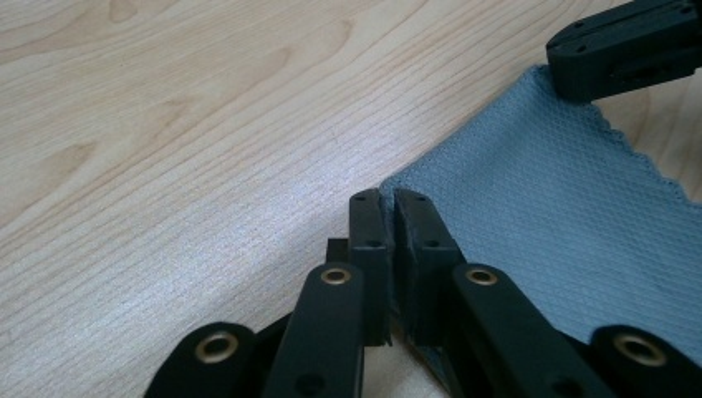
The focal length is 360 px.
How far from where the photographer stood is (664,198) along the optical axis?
0.407ft

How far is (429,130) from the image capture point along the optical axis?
0.144 metres

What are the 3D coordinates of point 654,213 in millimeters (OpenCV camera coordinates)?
(102, 5, 119)

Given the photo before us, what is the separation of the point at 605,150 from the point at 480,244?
0.233 feet

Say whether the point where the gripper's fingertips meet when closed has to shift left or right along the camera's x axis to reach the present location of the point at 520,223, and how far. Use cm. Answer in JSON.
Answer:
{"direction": "right", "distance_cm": 4.3}

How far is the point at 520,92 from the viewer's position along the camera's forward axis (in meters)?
0.139

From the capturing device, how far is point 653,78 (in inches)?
4.65

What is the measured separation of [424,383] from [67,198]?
0.416 ft

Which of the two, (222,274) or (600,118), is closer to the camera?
(222,274)

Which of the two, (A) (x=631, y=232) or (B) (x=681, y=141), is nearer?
(A) (x=631, y=232)

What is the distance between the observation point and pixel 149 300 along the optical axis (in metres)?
0.106

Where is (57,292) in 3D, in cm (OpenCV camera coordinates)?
(-8.6, 2.7, 10.4)

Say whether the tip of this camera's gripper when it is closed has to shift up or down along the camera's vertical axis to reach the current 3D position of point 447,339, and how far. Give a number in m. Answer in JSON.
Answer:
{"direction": "down", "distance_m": 0.022}

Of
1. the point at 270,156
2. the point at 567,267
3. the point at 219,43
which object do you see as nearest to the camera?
the point at 567,267

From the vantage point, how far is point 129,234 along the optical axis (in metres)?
0.113

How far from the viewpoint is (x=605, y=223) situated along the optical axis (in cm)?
11.4

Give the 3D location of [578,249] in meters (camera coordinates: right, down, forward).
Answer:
(0.068, 0.015, 0.107)

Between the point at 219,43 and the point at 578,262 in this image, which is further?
the point at 219,43

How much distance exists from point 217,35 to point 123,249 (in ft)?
0.317

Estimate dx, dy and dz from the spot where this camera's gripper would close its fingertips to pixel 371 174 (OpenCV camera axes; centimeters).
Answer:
(-0.2, -1.6, 1.9)

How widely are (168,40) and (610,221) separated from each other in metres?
0.179

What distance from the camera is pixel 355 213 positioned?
93 mm

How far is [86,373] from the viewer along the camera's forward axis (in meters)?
0.096

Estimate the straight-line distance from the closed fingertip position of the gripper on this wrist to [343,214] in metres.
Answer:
0.017

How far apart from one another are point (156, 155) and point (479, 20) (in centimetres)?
15.9

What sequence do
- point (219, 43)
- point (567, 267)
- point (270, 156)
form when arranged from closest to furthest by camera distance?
point (567, 267)
point (270, 156)
point (219, 43)
